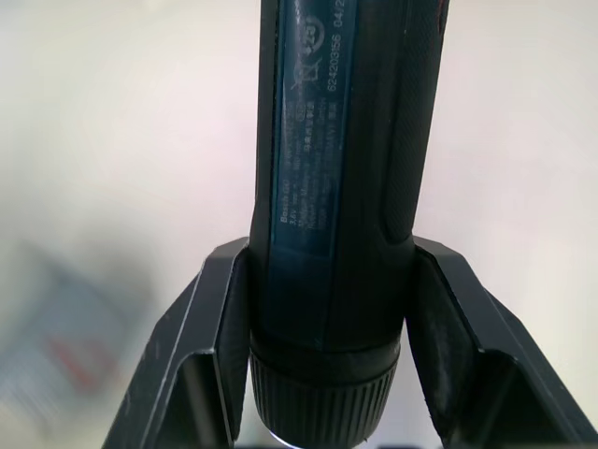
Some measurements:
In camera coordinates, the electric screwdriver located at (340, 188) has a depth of 6 cm.
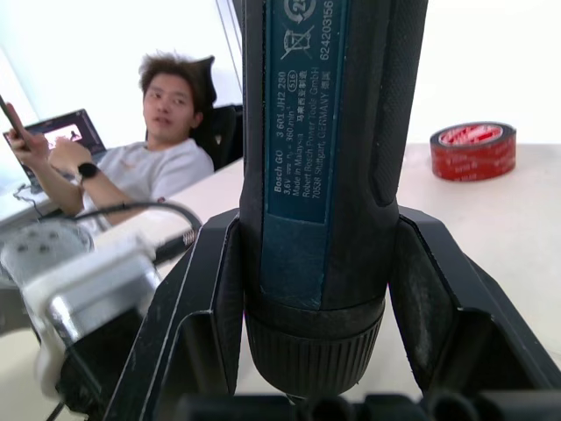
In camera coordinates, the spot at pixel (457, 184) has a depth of 40 cm.
